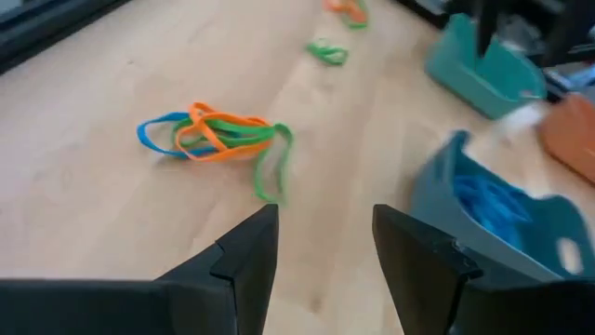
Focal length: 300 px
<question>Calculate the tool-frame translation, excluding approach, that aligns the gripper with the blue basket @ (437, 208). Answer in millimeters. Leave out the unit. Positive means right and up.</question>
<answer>+96, -53</answer>
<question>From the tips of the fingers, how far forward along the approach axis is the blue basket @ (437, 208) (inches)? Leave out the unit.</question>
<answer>4.5</answer>
